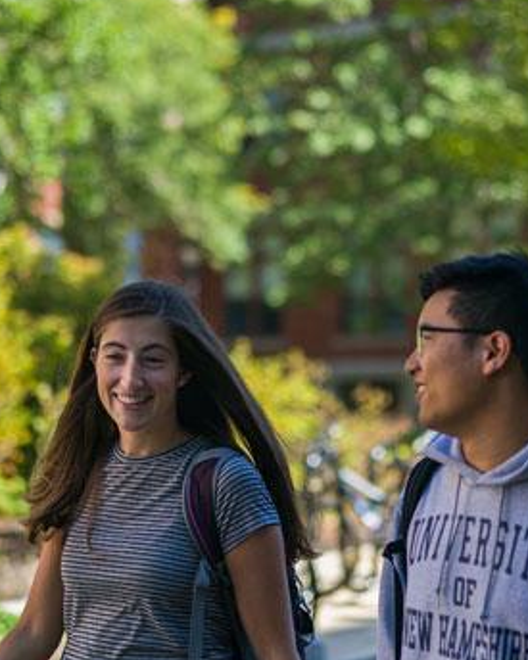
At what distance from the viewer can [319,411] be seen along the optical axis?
821 inches

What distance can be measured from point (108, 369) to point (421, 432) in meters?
15.4

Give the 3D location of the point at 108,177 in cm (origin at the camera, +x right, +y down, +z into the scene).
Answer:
(-318, -312, 3786)

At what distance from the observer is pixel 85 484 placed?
3785mm

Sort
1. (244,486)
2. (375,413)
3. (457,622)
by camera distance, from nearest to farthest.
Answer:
(457,622) → (244,486) → (375,413)

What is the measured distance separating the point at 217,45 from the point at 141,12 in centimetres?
258

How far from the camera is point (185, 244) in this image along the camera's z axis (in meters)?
47.8

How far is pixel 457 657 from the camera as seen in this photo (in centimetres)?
299

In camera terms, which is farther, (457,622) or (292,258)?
(292,258)

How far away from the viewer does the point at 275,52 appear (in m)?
39.5

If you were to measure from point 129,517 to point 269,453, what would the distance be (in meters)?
0.35

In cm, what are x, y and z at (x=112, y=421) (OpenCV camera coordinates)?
(-32, 19, 389)

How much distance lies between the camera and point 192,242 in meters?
47.5

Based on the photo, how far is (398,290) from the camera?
40.3m

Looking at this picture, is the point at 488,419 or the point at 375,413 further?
the point at 375,413

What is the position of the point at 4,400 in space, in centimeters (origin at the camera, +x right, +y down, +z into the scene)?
(-244, 66, 1740)

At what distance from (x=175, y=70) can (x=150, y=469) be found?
33985 mm

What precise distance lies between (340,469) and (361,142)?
882 inches

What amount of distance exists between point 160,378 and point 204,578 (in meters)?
0.43

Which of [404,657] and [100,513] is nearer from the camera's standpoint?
[404,657]

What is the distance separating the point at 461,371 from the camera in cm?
304

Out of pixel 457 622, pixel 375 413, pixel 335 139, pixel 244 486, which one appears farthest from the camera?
pixel 335 139

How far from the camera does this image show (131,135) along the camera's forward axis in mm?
37282
